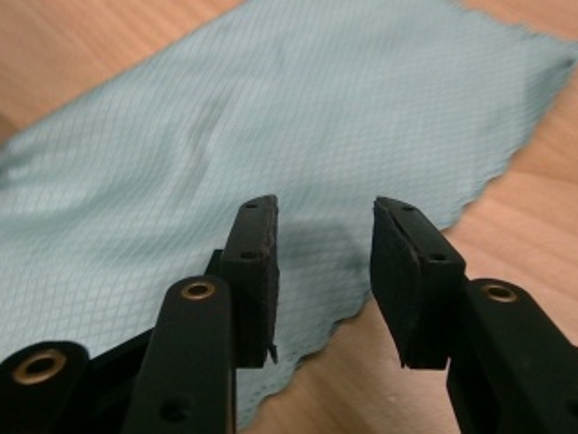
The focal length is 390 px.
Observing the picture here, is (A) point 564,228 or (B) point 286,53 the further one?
(B) point 286,53

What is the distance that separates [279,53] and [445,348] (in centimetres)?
12.9

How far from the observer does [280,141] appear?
5.42 inches

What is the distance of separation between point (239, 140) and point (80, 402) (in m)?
0.100

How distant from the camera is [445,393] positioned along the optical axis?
0.101 meters

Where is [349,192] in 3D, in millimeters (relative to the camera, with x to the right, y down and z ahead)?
(20, -8, 128)

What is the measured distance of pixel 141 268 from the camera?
9.9 cm

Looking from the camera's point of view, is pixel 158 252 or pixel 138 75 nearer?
pixel 158 252

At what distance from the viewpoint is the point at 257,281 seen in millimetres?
69

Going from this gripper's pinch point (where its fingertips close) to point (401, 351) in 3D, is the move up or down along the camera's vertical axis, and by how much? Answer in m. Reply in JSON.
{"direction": "down", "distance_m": 0.020}

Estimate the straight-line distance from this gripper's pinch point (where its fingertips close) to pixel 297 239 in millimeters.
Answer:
11

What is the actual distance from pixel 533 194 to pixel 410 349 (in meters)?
0.087

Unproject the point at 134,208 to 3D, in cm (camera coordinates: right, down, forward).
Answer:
(-4.8, -0.3, 12.2)

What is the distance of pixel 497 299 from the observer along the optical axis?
0.212 ft

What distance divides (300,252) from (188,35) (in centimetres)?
10.6

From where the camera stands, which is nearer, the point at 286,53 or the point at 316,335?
the point at 316,335

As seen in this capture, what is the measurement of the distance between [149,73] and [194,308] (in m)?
0.120

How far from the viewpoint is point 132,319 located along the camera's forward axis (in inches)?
3.68

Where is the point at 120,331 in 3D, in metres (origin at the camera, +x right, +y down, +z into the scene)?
(-0.040, 0.027, 0.092)

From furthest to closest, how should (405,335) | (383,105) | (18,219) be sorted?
1. (383,105)
2. (18,219)
3. (405,335)

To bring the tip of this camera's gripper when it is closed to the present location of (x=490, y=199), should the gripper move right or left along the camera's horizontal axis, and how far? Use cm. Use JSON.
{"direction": "right", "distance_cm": 5.6}

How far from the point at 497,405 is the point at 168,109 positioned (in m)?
0.133

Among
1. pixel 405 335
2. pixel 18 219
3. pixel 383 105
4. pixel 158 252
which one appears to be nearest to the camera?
pixel 405 335

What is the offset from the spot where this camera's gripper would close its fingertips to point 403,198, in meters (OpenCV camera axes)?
(0.027, -0.013, 0.016)

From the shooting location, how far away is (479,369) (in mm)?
61

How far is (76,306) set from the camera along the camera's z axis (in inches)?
3.76

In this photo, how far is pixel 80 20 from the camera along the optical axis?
167mm
